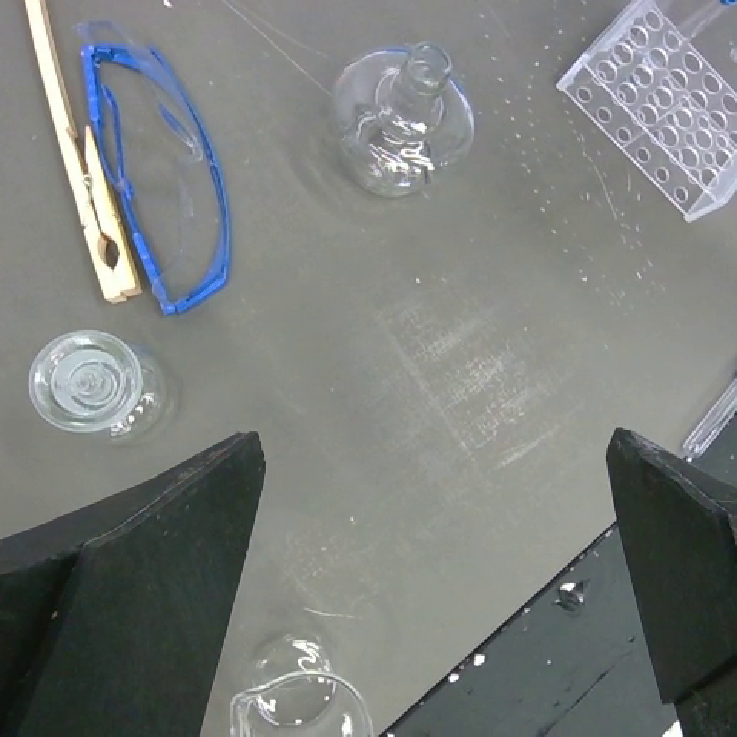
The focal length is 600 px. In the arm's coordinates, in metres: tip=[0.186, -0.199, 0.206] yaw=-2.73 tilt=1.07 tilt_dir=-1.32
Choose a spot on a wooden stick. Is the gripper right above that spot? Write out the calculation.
Wooden stick: at (91, 192)
Where the gripper would land: (339, 463)
Error right in the image ≈ -0.132 m
Error up in the image ≈ 0.134 m
Image right, in the arm's axes = (cos(yaw), sin(yaw)) = (cos(-2.73), sin(-2.73)) = (-0.916, -0.400)
Image up, in the arm's axes = (-sin(yaw), cos(yaw)) = (0.400, -0.916)
Move = error right × image right + error up × image up = -0.132 × (-0.916, -0.400) + 0.134 × (0.400, -0.916) = (0.175, -0.070) m
New position = tip + move = (0.186, -0.199) + (0.175, -0.070) = (0.361, -0.269) m
Distance to move = √(0.175² + (-0.070)²) = 0.188 m
Lined up (within 0.02 m)? 0.188 ≥ 0.02, so no
